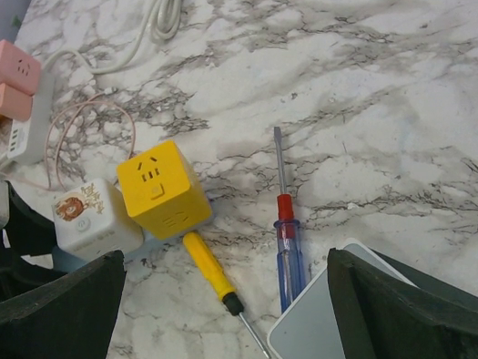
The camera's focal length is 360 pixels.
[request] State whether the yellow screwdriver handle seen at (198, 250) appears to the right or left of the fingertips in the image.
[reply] Left
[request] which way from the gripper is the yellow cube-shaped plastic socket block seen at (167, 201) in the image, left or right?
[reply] Left
